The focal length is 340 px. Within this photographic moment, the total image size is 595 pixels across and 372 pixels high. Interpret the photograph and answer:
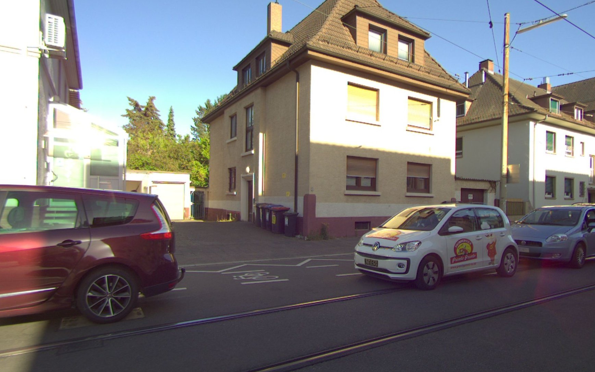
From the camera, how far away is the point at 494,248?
691 centimetres

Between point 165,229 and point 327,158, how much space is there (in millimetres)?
9673

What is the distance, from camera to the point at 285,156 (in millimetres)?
14514

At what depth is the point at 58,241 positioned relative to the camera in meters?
3.72

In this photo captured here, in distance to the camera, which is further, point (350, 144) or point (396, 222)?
point (350, 144)

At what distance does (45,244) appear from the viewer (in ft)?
11.9

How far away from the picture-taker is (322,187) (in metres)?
13.5

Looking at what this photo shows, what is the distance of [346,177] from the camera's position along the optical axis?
47.2 feet

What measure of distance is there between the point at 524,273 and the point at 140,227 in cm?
723

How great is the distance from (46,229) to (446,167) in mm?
17380

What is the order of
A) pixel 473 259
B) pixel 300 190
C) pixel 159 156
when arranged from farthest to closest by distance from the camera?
1. pixel 159 156
2. pixel 300 190
3. pixel 473 259

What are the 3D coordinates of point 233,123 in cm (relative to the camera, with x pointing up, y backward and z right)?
(341, -1935, -367)

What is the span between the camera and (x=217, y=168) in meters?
22.1

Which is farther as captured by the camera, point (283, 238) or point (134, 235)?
point (283, 238)

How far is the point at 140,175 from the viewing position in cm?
2307

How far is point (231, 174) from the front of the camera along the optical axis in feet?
63.8

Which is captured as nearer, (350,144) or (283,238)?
(283,238)

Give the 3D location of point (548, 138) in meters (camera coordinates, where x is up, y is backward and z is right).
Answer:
(3.14, -23.75, 17.14)

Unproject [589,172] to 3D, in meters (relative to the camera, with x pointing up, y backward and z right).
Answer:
(0.99, -26.98, 22.64)

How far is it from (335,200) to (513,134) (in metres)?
15.7

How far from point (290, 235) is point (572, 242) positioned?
8.07m

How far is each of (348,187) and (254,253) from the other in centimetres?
587

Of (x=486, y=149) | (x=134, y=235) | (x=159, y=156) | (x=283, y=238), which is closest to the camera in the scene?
(x=134, y=235)
